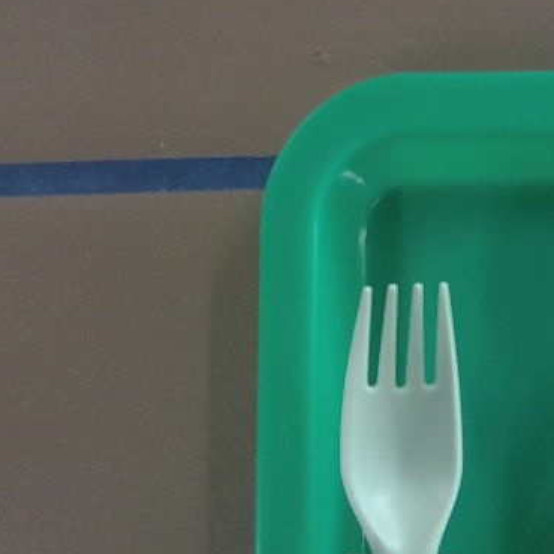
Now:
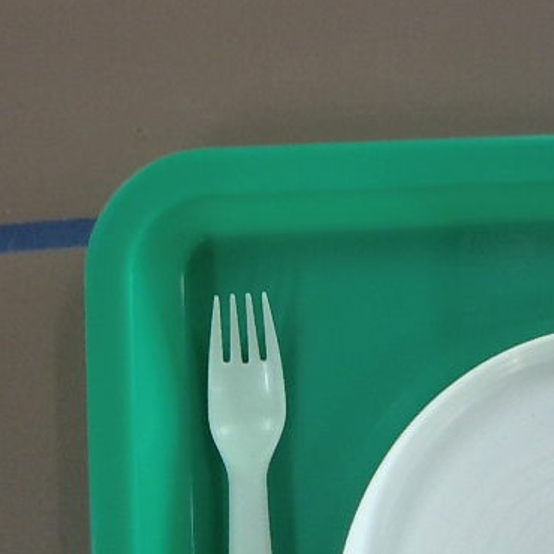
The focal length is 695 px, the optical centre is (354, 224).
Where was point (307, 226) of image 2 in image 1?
[519, 180]
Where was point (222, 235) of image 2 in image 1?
[413, 185]
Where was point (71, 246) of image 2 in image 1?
[232, 188]
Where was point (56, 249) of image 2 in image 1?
[215, 191]
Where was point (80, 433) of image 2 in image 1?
[234, 409]
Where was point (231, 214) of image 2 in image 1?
[433, 159]
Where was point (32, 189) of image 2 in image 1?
[190, 119]
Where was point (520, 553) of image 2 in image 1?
out of view
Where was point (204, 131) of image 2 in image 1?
[394, 57]
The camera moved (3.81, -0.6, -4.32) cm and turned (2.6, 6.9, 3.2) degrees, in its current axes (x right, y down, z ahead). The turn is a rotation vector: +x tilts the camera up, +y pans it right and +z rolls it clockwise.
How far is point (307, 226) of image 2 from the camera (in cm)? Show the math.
In image 1: (519, 180)
Lens distortion: small
Corrected for the turn = (519, 180) rotated by (-2.6, -6.9, -3.2) degrees = (431, 206)
Disparity in x = 431 - 307 = 124 px
Pixels from centre = 431 - 354 = 77 px
Depth = (focal length * move right - pixels from centre * move ahead) / disparity = (695 * 3.81 - 77 * (-4.32)) / 124 = (2647.95 - (-332.64)) / 124 = 2980.59 / 124 = 24.0 cm
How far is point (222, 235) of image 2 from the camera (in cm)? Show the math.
In image 1: (413, 185)
Lens distortion: small
Corrected for the turn = (413, 185) rotated by (-2.6, -6.9, -3.2) degrees = (328, 216)
Disparity in x = 328 - 222 = 106 px
Pixels from centre = 328 - 354 = -26 px
Depth = (focal length * move right - pixels from centre * move ahead) / disparity = (695 * 3.81 - (-26) * (-4.32)) / 106 = (2647.95 - 112.32) / 106 = 2535.63 / 106 = 23.9 cm
